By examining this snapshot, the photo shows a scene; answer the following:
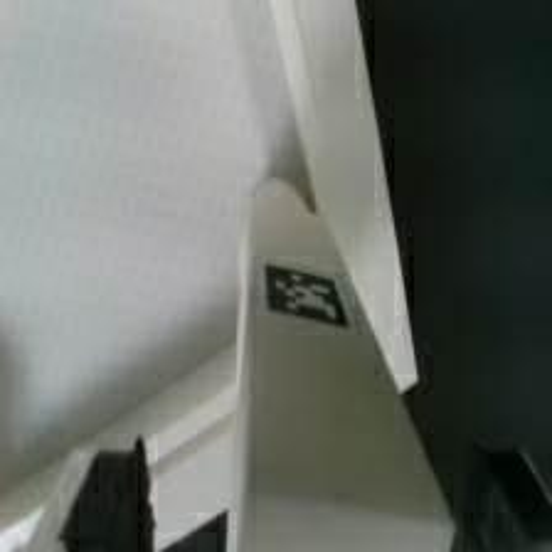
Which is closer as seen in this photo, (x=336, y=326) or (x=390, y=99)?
(x=336, y=326)

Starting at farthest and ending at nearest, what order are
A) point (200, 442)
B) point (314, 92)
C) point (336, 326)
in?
1. point (200, 442)
2. point (314, 92)
3. point (336, 326)

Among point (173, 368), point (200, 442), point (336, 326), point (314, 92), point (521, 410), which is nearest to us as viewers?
point (336, 326)

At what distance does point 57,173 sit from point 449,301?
186 mm

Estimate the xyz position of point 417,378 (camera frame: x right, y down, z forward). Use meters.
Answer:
(0.071, 0.031, 0.203)

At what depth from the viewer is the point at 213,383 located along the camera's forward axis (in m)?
0.175

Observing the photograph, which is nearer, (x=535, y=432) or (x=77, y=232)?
(x=77, y=232)

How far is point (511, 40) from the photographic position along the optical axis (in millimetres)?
177

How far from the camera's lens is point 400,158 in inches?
7.16

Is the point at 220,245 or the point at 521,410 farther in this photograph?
the point at 521,410

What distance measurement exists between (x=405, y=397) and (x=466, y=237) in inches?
2.15

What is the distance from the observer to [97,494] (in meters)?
0.072

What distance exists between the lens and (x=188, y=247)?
0.592 feet

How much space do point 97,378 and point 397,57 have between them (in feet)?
0.535

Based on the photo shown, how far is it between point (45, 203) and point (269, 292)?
125mm

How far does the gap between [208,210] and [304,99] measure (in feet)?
0.183

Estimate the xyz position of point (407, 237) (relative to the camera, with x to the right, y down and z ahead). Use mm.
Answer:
(62, -9, 189)

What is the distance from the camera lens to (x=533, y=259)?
0.196m

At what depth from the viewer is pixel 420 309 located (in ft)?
0.642

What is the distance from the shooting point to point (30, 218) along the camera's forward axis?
0.563 ft

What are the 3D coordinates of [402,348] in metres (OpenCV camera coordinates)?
(0.053, 0.019, 0.169)

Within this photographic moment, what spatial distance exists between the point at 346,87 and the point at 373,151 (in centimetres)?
1.8

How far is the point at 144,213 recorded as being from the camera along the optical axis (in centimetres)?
17.6
